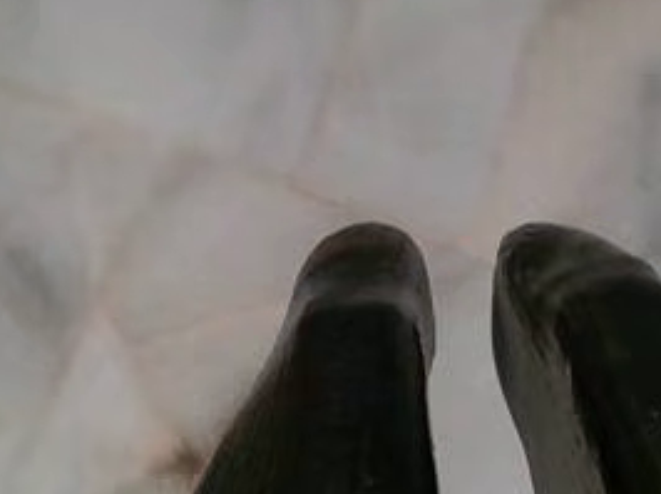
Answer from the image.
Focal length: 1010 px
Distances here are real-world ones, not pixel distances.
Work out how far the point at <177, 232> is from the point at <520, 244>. roughly 28.2 inches
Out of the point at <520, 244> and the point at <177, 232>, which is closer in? The point at <520, 244> sits closer.
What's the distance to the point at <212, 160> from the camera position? About 31.8 inches from the camera.
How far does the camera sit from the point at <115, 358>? Close to 30.5 inches.
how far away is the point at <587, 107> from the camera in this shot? It's 29.6 inches away.
